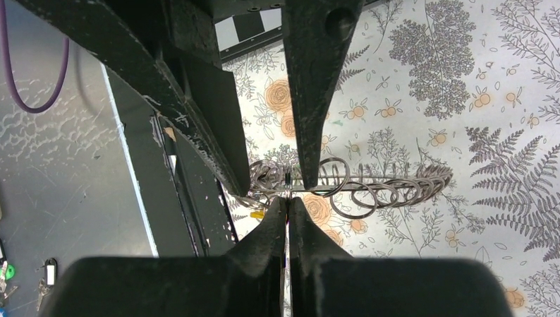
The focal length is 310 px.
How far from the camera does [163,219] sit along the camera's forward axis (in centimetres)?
42.7

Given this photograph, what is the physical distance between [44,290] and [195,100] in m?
0.570

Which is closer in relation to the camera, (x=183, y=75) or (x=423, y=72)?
(x=183, y=75)

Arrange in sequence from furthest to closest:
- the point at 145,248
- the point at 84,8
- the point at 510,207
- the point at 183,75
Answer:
1. the point at 145,248
2. the point at 510,207
3. the point at 183,75
4. the point at 84,8

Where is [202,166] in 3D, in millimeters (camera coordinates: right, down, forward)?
(-103, 12, 413)

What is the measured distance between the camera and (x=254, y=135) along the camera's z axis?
1.290ft

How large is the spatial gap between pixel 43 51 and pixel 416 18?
1.829ft

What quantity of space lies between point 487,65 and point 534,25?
0.056 meters

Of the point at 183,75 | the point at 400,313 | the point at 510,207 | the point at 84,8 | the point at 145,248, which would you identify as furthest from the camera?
the point at 145,248

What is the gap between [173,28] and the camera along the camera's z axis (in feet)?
0.299

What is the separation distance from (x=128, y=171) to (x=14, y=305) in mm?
320

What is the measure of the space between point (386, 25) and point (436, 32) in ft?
0.180

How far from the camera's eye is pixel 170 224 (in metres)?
0.424

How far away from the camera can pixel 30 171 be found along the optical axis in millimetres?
505

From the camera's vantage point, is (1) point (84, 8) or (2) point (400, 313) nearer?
(2) point (400, 313)

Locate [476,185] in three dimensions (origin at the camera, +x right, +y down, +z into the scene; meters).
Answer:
(0.211, 0.029, 0.318)

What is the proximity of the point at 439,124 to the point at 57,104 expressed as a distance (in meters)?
0.553

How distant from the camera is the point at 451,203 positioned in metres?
0.325

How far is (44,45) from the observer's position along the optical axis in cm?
50.0

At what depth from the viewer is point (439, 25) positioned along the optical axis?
0.332 metres

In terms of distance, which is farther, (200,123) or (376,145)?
(376,145)

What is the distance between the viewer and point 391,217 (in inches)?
13.48

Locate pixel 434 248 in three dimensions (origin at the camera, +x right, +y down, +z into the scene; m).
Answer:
(0.171, 0.099, 0.329)
